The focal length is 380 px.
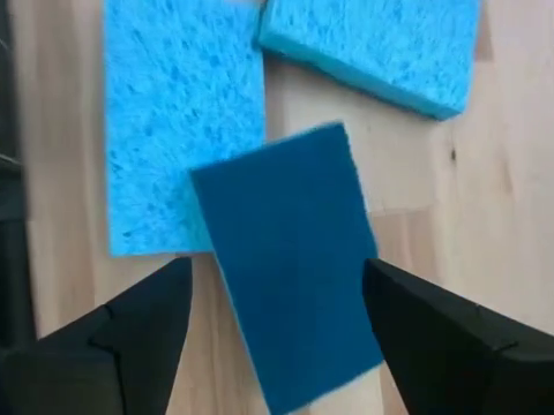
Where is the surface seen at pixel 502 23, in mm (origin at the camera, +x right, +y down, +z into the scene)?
(131, -108, 231)

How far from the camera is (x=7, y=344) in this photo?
152 millimetres

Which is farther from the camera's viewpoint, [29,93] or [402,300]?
[29,93]

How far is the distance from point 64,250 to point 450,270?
20.2 cm

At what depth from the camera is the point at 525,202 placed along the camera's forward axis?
235 mm

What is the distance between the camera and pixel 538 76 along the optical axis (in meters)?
0.236

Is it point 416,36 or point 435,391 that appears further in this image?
point 416,36

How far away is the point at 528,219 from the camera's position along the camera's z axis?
23.6 cm

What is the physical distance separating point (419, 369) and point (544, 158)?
214 mm

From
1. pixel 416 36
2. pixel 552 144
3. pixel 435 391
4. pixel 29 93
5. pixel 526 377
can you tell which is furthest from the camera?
pixel 552 144

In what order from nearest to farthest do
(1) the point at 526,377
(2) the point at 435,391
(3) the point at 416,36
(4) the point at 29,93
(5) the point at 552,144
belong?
1. (1) the point at 526,377
2. (2) the point at 435,391
3. (4) the point at 29,93
4. (3) the point at 416,36
5. (5) the point at 552,144

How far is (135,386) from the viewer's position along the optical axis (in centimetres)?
6.3

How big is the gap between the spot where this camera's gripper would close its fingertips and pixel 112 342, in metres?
0.058

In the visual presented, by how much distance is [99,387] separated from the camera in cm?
5.1

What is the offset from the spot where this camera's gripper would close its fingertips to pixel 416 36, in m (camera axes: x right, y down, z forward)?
(0.067, -0.103, 0.078)

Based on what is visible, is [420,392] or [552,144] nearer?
[420,392]

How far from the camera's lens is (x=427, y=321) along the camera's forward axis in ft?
0.254

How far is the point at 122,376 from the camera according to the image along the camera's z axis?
0.058 metres

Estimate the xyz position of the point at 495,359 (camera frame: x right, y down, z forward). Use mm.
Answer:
(34, 24, 60)

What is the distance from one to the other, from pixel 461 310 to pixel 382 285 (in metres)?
0.022

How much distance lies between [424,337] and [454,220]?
160 mm

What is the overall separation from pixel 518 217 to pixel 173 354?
22.5 cm

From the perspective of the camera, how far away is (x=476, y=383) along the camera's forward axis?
6.5 cm

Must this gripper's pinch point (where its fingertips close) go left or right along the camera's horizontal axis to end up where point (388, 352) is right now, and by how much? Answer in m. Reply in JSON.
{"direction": "right", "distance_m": 0.027}

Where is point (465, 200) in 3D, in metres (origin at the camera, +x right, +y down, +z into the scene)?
(0.107, -0.004, 0.224)

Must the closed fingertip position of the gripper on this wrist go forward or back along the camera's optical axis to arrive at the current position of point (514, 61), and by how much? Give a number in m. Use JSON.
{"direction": "forward", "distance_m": 0.122}
